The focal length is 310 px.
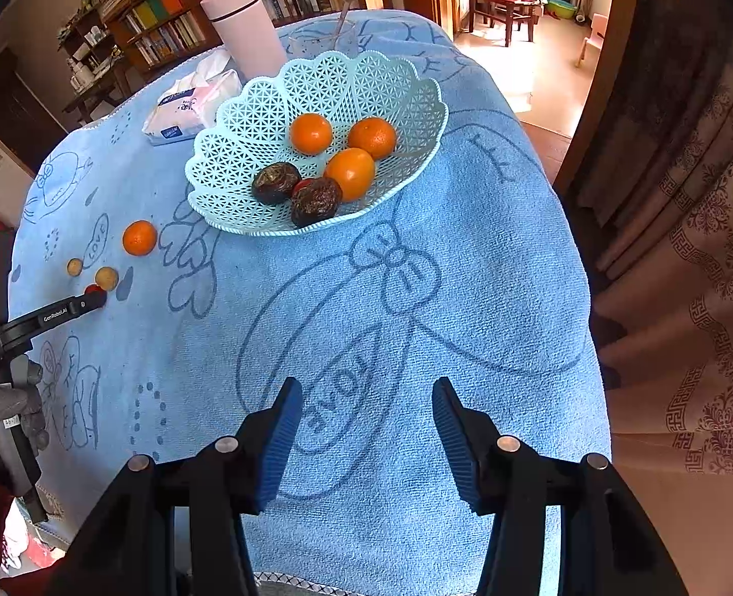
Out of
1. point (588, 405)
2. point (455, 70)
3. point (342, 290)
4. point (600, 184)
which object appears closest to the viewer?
point (588, 405)

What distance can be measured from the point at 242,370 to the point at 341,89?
0.896 ft

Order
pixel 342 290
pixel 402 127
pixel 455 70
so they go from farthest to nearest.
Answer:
1. pixel 455 70
2. pixel 402 127
3. pixel 342 290

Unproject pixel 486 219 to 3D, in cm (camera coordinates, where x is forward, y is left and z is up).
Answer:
(19.2, -8.0, 5.3)

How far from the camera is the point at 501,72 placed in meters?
1.433

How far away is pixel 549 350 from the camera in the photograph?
0.152 m

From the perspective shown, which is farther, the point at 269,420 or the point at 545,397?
the point at 545,397

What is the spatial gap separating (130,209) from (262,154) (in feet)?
0.654

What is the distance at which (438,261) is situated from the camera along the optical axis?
0.652ft

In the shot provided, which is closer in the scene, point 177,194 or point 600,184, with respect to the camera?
point 177,194

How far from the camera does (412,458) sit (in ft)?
0.535

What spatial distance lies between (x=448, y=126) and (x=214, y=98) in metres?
0.271

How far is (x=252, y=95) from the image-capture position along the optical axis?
250 millimetres

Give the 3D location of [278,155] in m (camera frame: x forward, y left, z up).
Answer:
(0.271, 0.084, 0.138)

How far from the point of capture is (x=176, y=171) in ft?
0.975

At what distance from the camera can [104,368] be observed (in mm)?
232

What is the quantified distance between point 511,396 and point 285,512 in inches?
6.26

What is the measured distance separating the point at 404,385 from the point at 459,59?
1.153ft

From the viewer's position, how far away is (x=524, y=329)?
16.2 centimetres

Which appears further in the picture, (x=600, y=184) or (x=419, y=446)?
(x=600, y=184)

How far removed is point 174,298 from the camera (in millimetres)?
240

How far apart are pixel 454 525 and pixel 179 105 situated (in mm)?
480

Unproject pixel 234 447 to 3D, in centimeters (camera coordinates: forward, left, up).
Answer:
(7.3, 3.6, -4.1)
